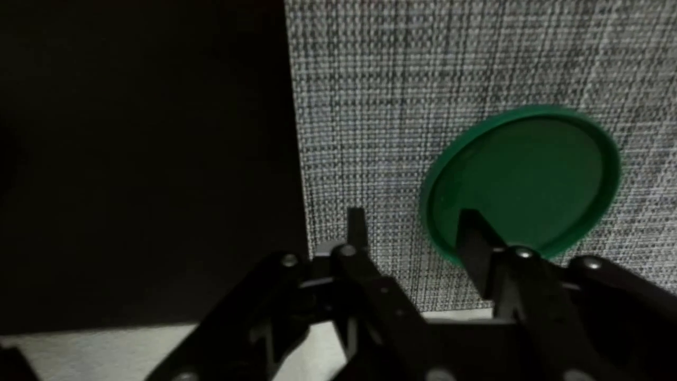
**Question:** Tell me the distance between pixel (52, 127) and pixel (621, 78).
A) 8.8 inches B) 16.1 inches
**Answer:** A) 8.8 inches

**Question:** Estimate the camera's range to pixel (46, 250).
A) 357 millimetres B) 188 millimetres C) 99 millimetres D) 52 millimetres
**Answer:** B) 188 millimetres

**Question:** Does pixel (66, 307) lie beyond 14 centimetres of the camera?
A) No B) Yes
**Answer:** B) Yes

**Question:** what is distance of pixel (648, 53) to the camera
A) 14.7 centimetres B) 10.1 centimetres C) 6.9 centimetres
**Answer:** A) 14.7 centimetres

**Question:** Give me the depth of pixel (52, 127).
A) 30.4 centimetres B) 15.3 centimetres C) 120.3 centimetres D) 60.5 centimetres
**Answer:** B) 15.3 centimetres

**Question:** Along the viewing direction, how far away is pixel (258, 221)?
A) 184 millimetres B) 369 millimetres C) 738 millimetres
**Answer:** A) 184 millimetres

